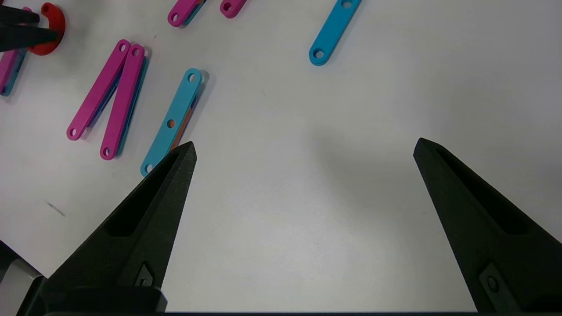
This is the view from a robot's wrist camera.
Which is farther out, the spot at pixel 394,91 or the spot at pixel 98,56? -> The spot at pixel 98,56
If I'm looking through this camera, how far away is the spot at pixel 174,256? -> 27.9 centimetres
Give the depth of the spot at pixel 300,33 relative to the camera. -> 26.7 centimetres
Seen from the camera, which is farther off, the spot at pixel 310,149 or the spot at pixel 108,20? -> The spot at pixel 108,20
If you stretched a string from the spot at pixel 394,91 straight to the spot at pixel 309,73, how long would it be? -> 7.5 centimetres
